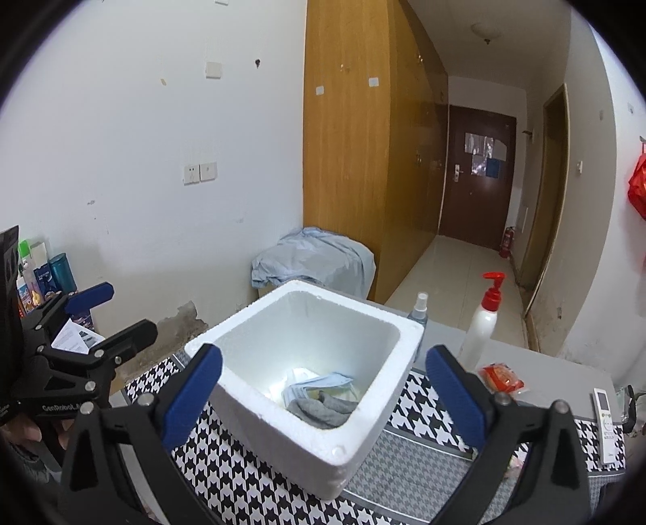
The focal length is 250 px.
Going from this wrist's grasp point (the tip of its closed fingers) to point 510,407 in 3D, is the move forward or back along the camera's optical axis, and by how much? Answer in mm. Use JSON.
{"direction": "back", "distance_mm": 74}

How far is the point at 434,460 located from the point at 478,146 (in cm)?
375.6

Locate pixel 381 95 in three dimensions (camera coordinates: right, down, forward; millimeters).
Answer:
(316, -978, 1061)

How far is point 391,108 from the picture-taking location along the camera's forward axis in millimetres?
1080

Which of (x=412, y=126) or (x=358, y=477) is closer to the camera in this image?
(x=358, y=477)

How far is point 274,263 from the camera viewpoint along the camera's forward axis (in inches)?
51.93

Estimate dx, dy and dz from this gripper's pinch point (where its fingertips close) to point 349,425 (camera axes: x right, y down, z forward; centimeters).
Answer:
(1.6, 6.6, 1.7)

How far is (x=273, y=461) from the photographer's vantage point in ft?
0.68

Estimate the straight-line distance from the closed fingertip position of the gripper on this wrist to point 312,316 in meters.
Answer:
0.19

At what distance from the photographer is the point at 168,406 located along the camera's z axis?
62mm

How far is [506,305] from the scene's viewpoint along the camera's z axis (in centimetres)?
181.6

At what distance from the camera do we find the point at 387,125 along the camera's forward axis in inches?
44.30

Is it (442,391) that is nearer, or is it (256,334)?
(442,391)

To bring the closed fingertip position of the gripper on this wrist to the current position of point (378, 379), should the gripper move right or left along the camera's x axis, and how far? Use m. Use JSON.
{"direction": "right", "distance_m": 0.043}

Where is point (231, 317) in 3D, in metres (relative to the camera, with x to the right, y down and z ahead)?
(-0.098, 0.045, 0.250)

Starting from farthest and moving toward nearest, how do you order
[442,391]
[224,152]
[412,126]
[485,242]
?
[485,242], [412,126], [224,152], [442,391]

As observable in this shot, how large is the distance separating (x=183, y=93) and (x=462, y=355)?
1.29 m

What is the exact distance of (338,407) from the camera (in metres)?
0.25

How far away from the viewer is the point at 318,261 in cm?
131.7

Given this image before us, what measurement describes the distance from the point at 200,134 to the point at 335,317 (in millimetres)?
1076

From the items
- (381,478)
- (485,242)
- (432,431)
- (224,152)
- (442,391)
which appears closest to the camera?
(442,391)

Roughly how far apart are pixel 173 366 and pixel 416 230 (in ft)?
7.38

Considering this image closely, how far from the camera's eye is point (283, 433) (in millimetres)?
139

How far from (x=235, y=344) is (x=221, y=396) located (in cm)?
6.6

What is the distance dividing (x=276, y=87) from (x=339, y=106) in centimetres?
39.4

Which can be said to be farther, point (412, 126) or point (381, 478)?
point (412, 126)

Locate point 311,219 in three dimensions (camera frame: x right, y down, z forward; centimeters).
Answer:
(-8.1, -38.2, 167.0)
